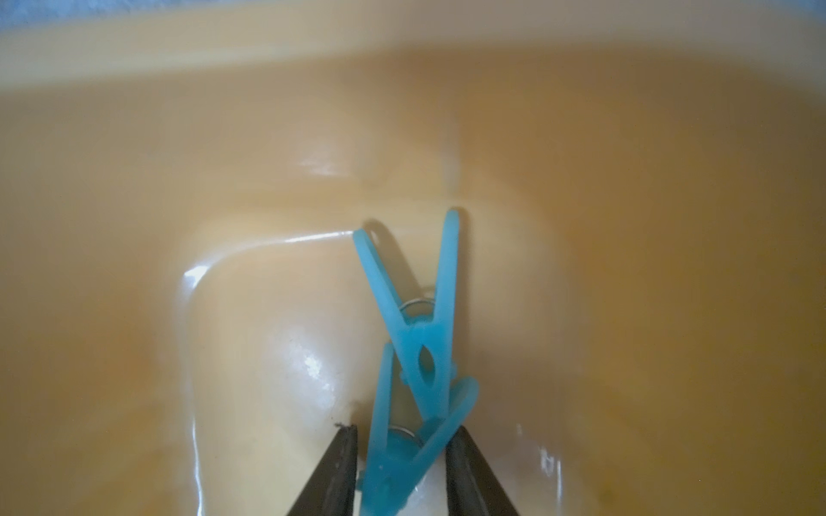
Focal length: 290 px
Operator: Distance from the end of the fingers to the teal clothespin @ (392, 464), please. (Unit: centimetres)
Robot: It's 1.2 centimetres.
